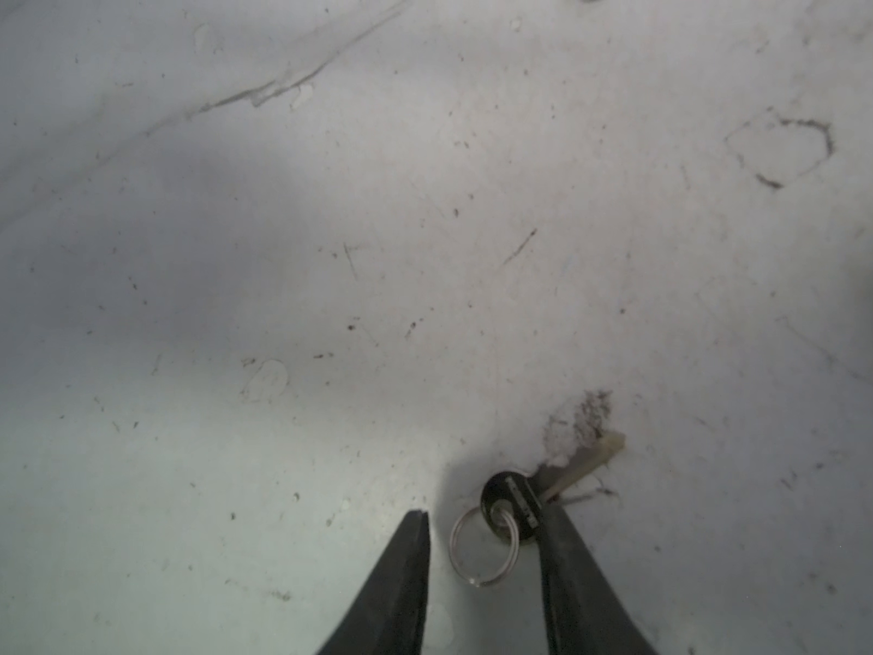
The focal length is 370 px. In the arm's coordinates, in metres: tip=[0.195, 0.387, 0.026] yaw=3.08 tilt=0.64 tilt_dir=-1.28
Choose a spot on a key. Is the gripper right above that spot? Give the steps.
Key: pixel (511, 502)
Spot straight below the gripper: (484, 515)
Error right in the picture ≈ 0.008 m
Error up in the picture ≈ 0.003 m
Picture right, in the arm's axes = (cos(yaw), sin(yaw)) = (cos(3.08), sin(3.08)) = (-0.998, 0.062)
Picture up, in the arm's axes = (-sin(yaw), cos(yaw)) = (-0.062, -0.998)
Move = error right * picture right + error up * picture up = 0.008 * (-0.998, 0.062) + 0.003 * (-0.062, -0.998) = (-0.008, -0.002) m
New position = tip + move = (0.195, 0.387) + (-0.008, -0.002) = (0.187, 0.385) m
Length of the move = sqrt((-0.008)^2 + (-0.002)^2) = 0.008 m
Lined up (within 0.02 m)? 0.008 < 0.02, so yes
